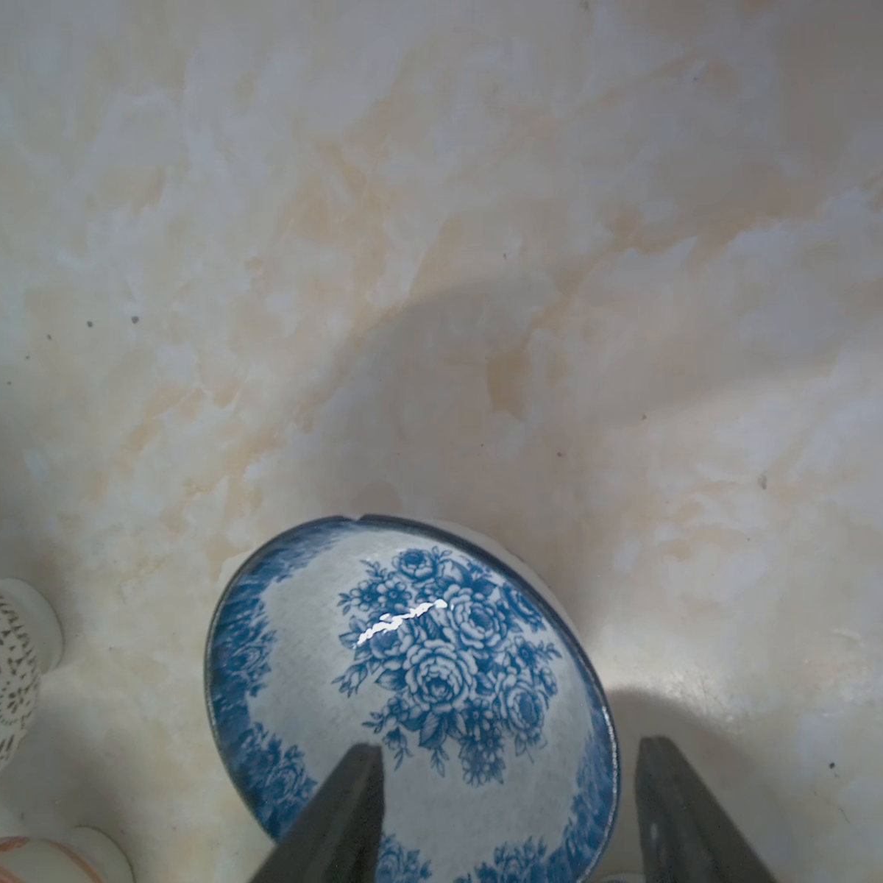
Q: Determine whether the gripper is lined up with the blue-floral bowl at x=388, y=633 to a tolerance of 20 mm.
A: no
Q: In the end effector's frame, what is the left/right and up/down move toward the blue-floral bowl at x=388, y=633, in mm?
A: To center the blue-floral bowl at x=388, y=633 on the tool axis, the gripper moves 37 mm left and 28 mm down.
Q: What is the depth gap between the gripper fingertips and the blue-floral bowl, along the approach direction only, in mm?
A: In the pointing direction, the distance still to close between the jaws and the blue-floral bowl is 54 mm.
